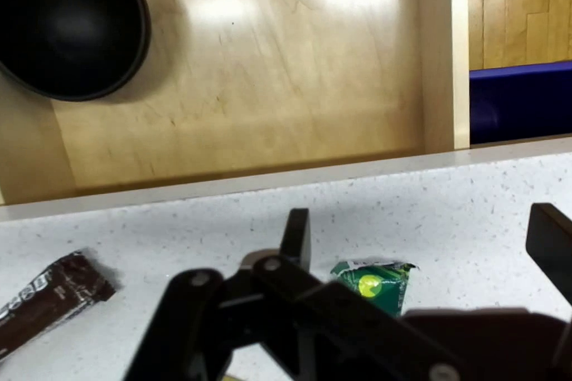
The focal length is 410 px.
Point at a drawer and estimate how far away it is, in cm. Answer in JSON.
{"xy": [303, 75], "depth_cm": 38.0}
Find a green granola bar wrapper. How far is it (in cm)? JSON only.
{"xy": [377, 279], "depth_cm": 24.8}
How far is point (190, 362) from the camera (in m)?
0.079
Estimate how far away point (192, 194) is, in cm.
25.5
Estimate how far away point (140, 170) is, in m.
0.393
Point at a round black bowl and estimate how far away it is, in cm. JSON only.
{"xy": [64, 26], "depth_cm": 34.0}
